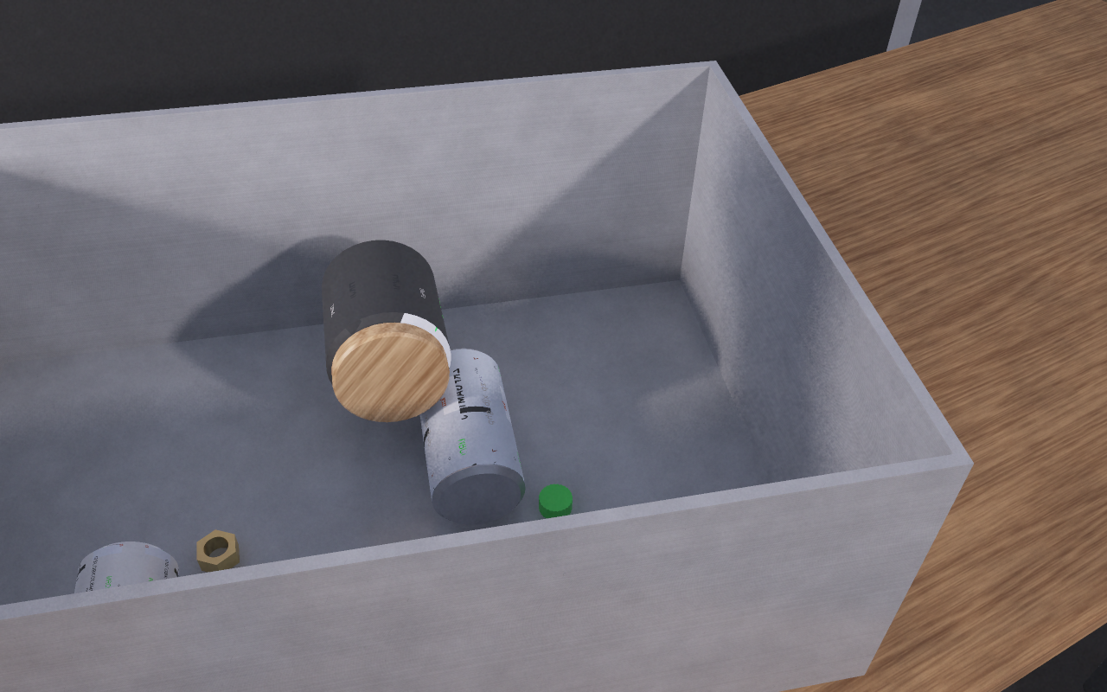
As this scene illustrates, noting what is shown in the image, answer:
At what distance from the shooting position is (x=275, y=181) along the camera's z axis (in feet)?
2.416

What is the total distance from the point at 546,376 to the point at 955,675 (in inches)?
14.64

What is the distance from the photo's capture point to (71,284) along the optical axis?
0.765 meters

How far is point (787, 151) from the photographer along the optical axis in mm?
1053

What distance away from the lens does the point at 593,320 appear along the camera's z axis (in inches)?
33.64

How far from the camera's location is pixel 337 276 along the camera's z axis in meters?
0.708

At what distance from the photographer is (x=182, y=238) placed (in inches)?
29.74

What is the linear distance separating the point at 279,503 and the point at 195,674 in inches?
9.91

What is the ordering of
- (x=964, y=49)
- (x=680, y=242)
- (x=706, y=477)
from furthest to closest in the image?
(x=964, y=49) > (x=680, y=242) > (x=706, y=477)

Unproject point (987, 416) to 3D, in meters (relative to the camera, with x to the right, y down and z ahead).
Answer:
(0.352, 0.057, 0.786)

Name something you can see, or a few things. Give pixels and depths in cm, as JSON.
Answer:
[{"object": "can", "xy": [472, 444], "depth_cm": 66.8}, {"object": "jar", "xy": [384, 332], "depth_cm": 64.4}]

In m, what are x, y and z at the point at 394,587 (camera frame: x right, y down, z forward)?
(-0.073, 0.111, 0.446)

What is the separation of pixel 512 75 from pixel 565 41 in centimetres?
8.9

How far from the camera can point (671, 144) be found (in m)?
0.786

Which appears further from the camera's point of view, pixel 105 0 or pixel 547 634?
pixel 105 0

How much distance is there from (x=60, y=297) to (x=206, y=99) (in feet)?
1.506

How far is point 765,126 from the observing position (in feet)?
3.570

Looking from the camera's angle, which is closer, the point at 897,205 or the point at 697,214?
the point at 697,214
